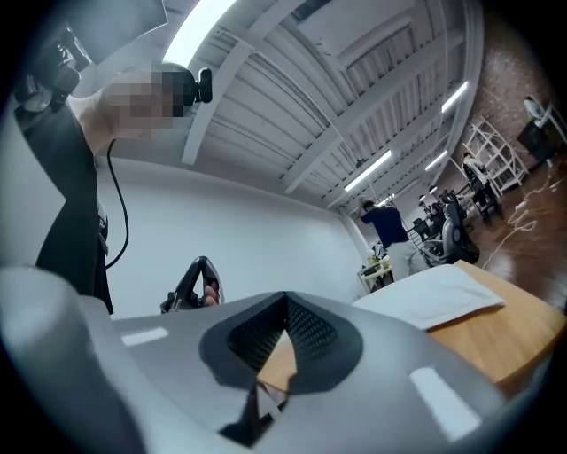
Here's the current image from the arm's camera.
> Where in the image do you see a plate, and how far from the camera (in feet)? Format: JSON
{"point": null, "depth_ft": null}
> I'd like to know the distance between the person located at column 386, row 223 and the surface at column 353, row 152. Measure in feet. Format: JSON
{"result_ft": 6.5}
